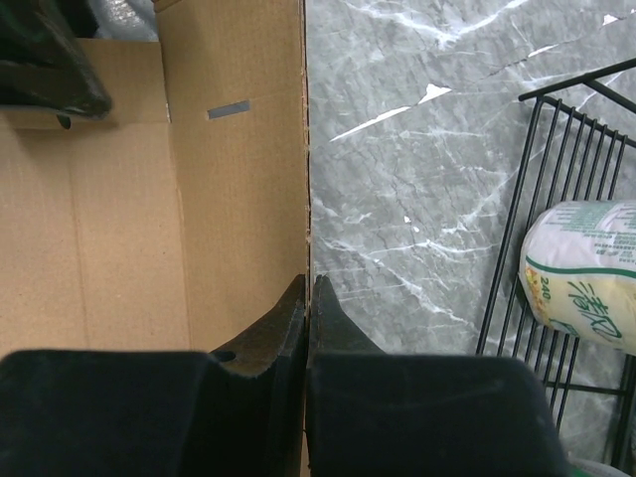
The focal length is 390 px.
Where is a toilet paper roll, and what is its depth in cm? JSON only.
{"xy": [577, 267], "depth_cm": 24.4}
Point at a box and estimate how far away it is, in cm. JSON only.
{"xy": [155, 221], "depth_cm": 20.6}
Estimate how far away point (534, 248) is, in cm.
27.4
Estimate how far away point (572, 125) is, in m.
0.319
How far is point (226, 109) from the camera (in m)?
0.174
